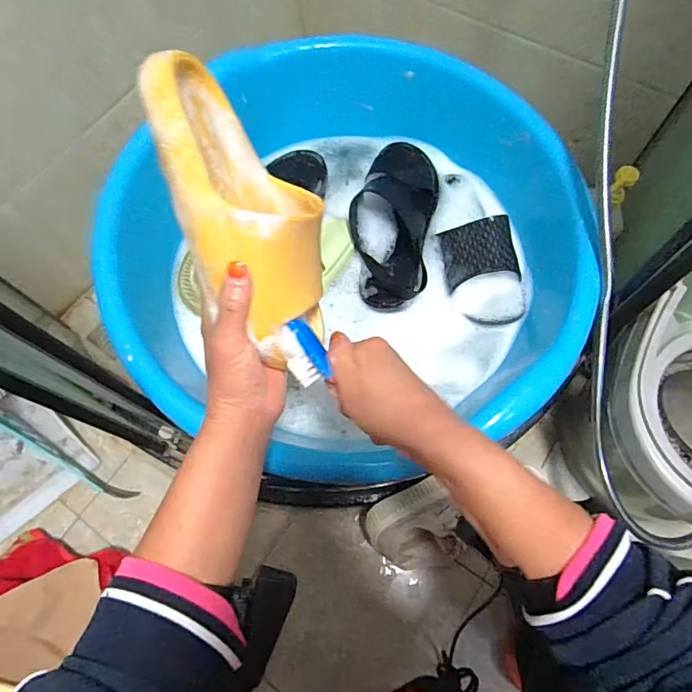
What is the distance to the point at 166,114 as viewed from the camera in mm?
301

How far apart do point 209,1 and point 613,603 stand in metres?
1.01

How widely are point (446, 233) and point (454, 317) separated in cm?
11.7

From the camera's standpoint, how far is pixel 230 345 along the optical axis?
330mm

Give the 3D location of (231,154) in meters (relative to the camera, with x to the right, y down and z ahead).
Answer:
(-0.086, -0.143, 0.353)

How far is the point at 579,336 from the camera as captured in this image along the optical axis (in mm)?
514

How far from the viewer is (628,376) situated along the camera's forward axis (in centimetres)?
59.6

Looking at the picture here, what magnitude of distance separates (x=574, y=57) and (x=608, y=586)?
0.78 m

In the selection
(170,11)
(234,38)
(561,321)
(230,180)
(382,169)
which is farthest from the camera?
(234,38)

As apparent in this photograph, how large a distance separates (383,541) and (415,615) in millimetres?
163

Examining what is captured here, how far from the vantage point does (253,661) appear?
31.3 centimetres

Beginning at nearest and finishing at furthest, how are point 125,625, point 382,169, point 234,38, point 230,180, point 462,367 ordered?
point 125,625, point 230,180, point 462,367, point 382,169, point 234,38

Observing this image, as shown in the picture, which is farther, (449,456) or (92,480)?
(92,480)

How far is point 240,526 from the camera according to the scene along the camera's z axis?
1.086ft

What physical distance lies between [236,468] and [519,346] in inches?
16.47

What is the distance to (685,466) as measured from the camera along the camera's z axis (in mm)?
552

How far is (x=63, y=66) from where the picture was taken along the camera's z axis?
69.6 cm

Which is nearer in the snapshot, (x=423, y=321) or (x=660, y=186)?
(x=423, y=321)

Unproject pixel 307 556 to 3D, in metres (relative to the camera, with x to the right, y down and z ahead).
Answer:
(-0.062, 0.342, 0.766)

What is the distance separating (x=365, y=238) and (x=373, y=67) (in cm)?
24.3

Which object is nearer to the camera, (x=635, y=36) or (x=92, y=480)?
(x=635, y=36)

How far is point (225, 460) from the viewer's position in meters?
0.33

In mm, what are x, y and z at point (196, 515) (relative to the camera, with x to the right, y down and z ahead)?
(-100, 113, 314)
